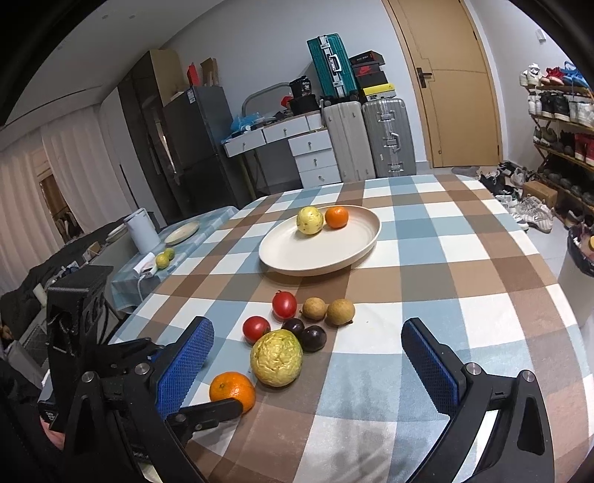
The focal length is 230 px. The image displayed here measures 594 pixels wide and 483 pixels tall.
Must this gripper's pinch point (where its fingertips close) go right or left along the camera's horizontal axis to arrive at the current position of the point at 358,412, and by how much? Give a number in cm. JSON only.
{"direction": "right", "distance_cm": 4.0}

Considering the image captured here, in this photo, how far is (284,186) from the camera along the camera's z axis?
2.690 m

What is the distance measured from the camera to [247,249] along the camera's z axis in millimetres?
457

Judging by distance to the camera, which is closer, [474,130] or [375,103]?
[375,103]

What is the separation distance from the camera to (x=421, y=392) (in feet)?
0.479

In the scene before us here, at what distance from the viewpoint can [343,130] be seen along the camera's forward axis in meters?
1.728

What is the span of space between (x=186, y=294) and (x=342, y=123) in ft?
6.113

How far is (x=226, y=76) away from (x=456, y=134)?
2884 millimetres

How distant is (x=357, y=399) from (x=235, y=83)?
3.072 meters

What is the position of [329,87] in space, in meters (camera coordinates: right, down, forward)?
(0.215, -1.619, 1.734)

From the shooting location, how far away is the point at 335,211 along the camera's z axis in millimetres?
397

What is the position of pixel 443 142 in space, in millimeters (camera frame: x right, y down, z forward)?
(1633, -1367, 2116)

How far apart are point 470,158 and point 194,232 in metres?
3.036

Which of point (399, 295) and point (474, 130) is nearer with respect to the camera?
point (399, 295)

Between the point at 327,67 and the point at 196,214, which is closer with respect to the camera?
the point at 327,67

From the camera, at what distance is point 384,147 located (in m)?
1.701

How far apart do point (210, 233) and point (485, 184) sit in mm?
2215

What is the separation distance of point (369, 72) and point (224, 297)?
2369 mm

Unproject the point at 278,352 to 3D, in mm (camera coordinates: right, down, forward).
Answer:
(-23, 78, 174)

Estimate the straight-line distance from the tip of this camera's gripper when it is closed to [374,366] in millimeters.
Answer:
102

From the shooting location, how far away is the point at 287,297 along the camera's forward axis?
0.858ft

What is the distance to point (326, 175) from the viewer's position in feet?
6.634

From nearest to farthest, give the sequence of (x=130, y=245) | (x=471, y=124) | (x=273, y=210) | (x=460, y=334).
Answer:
(x=460, y=334)
(x=273, y=210)
(x=130, y=245)
(x=471, y=124)

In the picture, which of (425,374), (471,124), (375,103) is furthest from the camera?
(471,124)

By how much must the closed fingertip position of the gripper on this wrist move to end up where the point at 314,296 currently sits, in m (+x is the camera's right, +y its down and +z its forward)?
(0.008, 0.013, 0.157)

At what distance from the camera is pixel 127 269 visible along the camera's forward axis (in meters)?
0.927

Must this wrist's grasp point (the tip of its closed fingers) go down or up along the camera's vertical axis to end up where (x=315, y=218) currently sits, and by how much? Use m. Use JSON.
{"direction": "up", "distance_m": 0.105}
